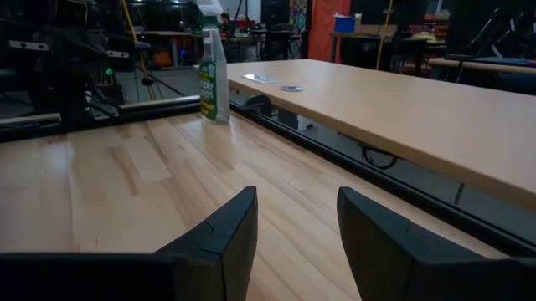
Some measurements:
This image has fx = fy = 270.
the bottle end-to-end length: 0.209 metres
